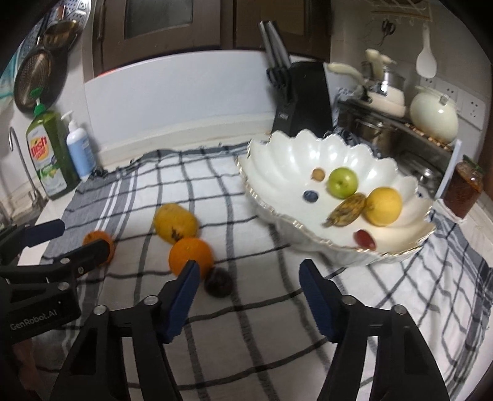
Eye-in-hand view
Using a depth slice that isolates whichever of the plum and the green apple is nearer, would the slice contain the green apple? no
Which of the green apple or the plum survives longer if the picture is cropped downward from its top? the plum
In a camera coordinate system whose z axis points into the scene, would the plum sit at a higher z than the green apple? no
Suppose someone exchanges the positions of the green apple and the plum; where would the plum sit relative to the green apple in the photo, left or right? right
Someone named the side of the lemon that the plum is on and got it wrong. Which side did they name, left or right? right
